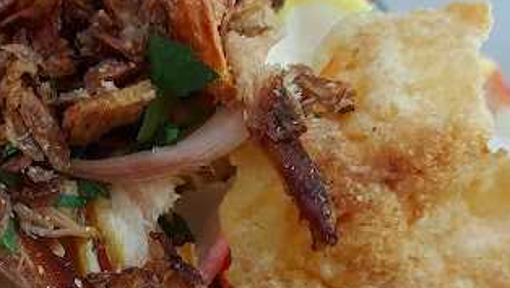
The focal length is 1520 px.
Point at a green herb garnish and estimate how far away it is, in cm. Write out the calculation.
Position in the image: (171, 83)
Edges: (148, 142), (182, 44)
Apparent size = sqrt((182 - 148)**2 + (142 - 44)**2) = 104 px
Actual size ~ 2.0 cm
Depth = focal length * actual size / apparent size = 1520 * 2.0 / 104 = 29.2 cm
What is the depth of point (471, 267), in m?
0.28
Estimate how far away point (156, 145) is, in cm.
29.3
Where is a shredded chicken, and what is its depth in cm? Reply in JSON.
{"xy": [52, 101], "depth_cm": 29.2}
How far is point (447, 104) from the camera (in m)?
0.29
